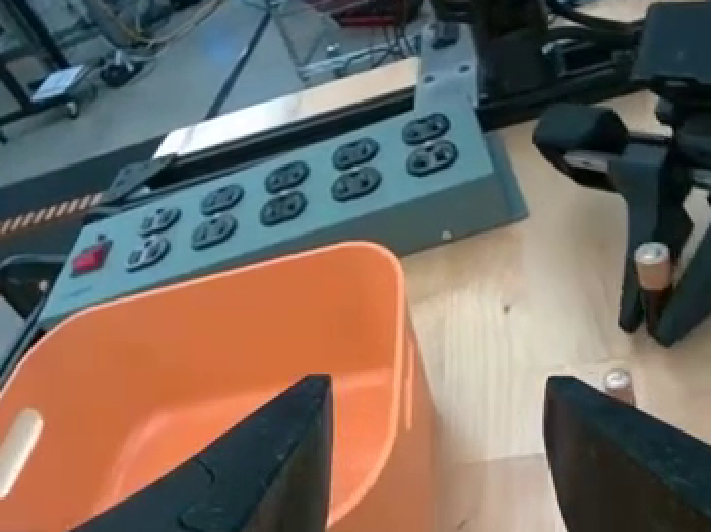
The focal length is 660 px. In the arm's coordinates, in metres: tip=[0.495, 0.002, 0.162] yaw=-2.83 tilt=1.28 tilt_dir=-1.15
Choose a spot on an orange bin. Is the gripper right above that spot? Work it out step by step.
Orange bin: pixel (206, 394)
Where the gripper would land: below the picture
Error right in the picture ≈ -0.172 m
Error up in the picture ≈ 0.178 m
Picture right, in the arm's axes = (cos(yaw), sin(yaw)) = (cos(-2.83), sin(-2.83)) = (-0.952, -0.307)
Picture up, in the arm's axes = (-sin(yaw), cos(yaw)) = (0.307, -0.952)
Move = error right × picture right + error up × picture up = -0.172 × (-0.952, -0.307) + 0.178 × (0.307, -0.952) = (0.218, -0.117) m
Target = tip + move = (0.495, 0.002) + (0.218, -0.117) = (0.713, -0.115) m
Distance to move = √(0.218² + (-0.117)²) = 0.247 m
Lined up (within 0.02 m)? 0.247 ≥ 0.02, so no
